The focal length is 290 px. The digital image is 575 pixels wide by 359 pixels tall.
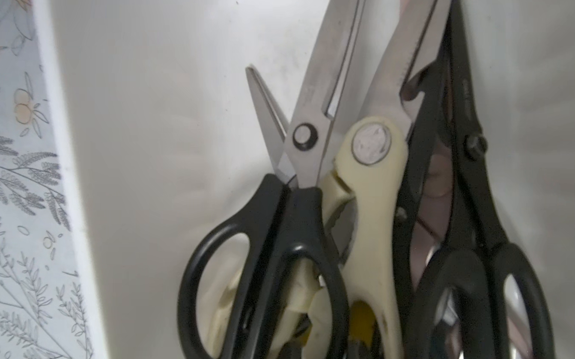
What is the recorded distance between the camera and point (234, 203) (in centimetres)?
14.8

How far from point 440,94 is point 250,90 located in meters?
0.08

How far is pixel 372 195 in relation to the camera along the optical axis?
3.90 inches

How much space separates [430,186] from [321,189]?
0.04m

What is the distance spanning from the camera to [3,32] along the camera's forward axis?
18.0 centimetres

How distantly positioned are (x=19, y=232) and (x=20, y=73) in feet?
0.28

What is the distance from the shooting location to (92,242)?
9.7cm

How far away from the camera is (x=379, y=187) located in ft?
0.33

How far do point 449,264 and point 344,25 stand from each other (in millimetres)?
97

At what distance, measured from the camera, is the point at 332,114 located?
0.12 metres

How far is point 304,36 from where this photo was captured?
0.13 m

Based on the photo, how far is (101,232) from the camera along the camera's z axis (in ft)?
0.33

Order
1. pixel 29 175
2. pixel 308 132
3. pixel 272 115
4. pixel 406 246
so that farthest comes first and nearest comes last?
pixel 29 175 → pixel 272 115 → pixel 308 132 → pixel 406 246

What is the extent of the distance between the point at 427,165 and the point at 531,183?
0.182 ft

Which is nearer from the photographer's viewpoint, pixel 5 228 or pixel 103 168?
pixel 103 168

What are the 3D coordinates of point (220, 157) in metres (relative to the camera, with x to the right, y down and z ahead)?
(-0.032, -0.010, 0.150)

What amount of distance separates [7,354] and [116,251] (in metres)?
0.17

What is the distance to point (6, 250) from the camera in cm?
19.1

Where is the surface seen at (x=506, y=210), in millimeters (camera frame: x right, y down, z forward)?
(97, 13, 116)

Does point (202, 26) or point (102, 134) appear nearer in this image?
point (102, 134)

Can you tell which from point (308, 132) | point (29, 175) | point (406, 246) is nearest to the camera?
point (406, 246)

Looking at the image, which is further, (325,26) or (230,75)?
(230,75)

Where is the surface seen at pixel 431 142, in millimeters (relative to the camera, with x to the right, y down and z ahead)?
(54, -13, 101)
